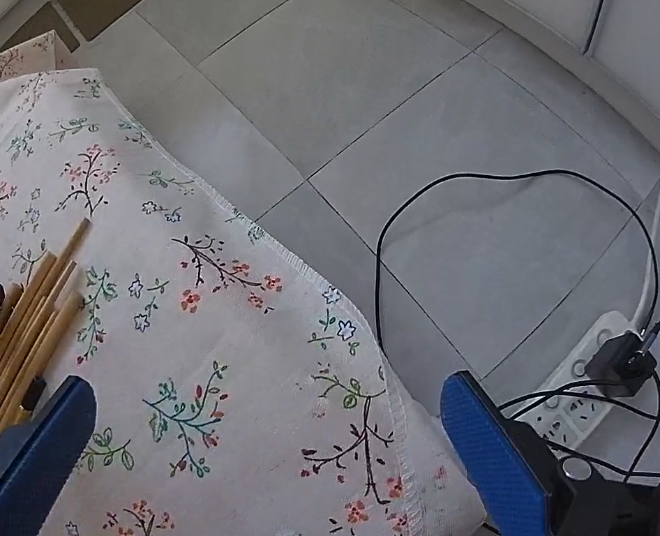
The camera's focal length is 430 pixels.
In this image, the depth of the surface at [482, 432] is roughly 93mm.
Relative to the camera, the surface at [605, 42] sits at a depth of 340mm.
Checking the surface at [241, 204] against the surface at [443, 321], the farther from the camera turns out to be the surface at [241, 204].
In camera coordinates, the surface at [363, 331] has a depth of 195mm.
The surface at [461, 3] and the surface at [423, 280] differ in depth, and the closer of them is the surface at [423, 280].
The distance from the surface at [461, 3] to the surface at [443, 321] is 470mm.
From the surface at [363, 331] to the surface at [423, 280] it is 262mm.
